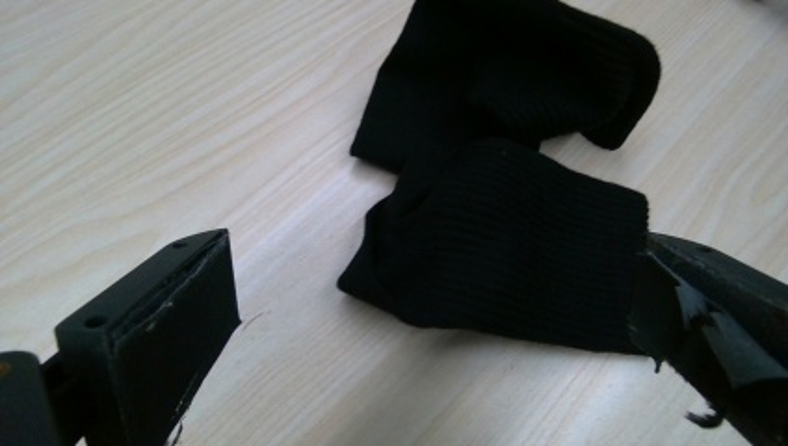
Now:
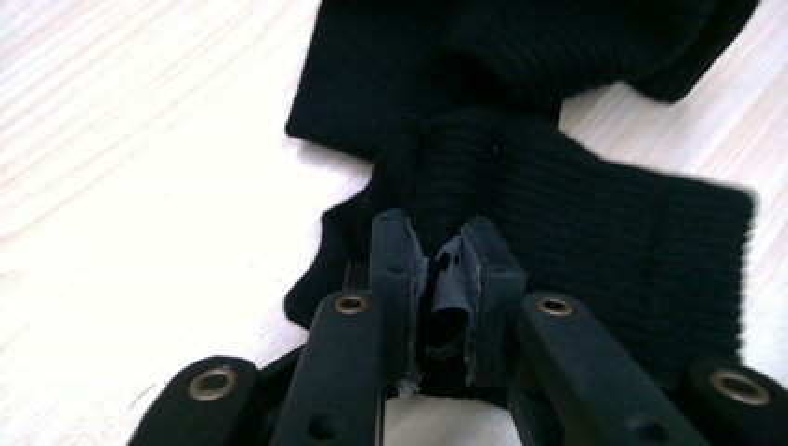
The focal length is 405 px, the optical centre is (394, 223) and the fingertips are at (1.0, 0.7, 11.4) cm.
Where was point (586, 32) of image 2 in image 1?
[557, 98]
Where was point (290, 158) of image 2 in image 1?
[345, 173]
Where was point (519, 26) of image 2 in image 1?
[514, 92]
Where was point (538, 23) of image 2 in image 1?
[526, 90]
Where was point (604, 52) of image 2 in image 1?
[568, 112]
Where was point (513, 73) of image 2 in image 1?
[512, 120]
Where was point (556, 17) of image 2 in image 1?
[538, 88]
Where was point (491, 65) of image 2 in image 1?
[494, 116]
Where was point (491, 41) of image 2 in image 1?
[495, 100]
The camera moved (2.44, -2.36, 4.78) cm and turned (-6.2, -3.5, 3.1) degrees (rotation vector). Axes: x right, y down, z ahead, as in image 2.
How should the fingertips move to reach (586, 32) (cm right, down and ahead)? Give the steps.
Same point in image 1: (557, 98)
Lens distortion: small
With the camera's turn undone = (557, 98) rotated by (6.2, 3.5, -3.1) degrees = (585, 34)
Disparity in y = 34 - 32 = 2 px, too small to triangulate
Depth: about 11.9 cm
Right of the camera = (x - centre x) * depth / focal length = (586 - 394) * 11.9 / 405 = 5.6 cm
Down from the camera = (y - centre y) * depth / focal length = (32 - 223) * 11.9 / 405 = -5.6 cm
From the fingertips = (right, down, depth) - fingertips = (5.6, -5.6, 11.9) - (1.0, 0.7, 11.4) = (4.6, -6.3, 0.5) cm
Between the fingers? no
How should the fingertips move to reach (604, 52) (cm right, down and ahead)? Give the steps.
Same point in image 1: (568, 112)
Lens distortion: small
With the camera's turn undone = (568, 112) rotated by (6.2, 3.5, -3.1) degrees = (598, 48)
Disparity in x = 598 - 604 = -6 px, too small to triangulate
Depth: about 11.6 cm
Right of the camera = (x - centre x) * depth / focal length = (604 - 394) * 11.6 / 405 = 6.0 cm
Down from the camera = (y - centre y) * depth / focal length = (52 - 223) * 11.6 / 405 = -4.9 cm
From the fingertips = (right, down, depth) - fingertips = (6.0, -4.9, 11.6) - (1.0, 0.7, 11.4) = (5.0, -5.6, 0.2) cm
Between the fingers? no
